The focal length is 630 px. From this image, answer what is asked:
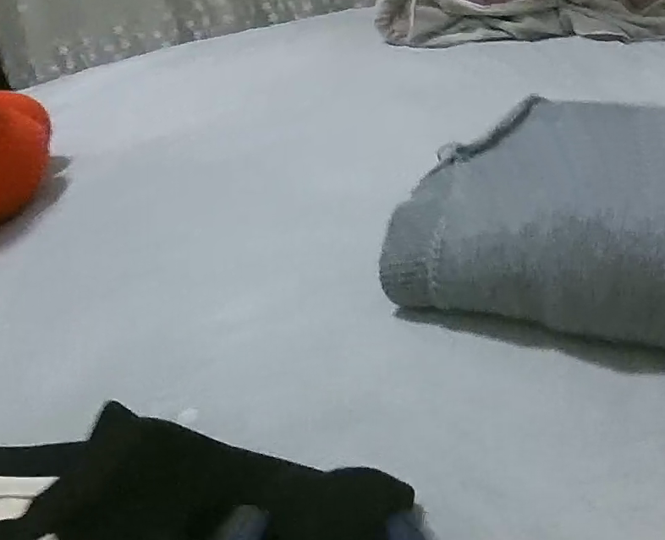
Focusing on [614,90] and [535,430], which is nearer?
[535,430]

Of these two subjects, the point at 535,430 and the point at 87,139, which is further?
the point at 87,139

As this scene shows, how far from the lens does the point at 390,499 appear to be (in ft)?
0.508

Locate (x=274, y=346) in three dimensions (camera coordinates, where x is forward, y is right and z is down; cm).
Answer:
(25.8, -2.4, 3.2)

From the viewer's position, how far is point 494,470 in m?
0.181

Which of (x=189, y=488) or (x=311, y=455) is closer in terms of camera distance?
(x=189, y=488)

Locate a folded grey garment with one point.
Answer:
[643,242]

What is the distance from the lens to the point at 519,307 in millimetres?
226

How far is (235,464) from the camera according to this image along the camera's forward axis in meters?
0.170

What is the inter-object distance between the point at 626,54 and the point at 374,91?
0.955 ft

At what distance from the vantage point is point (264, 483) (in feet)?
0.530

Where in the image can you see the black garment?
(152, 487)

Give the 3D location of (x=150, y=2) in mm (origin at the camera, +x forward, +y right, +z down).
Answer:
(2172, -677, -1042)

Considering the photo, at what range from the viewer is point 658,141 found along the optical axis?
0.249 metres

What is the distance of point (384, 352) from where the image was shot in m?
0.241

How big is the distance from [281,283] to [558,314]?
137 millimetres

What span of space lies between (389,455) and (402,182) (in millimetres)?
224

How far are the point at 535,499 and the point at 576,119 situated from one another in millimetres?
198

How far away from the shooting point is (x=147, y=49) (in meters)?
2.263
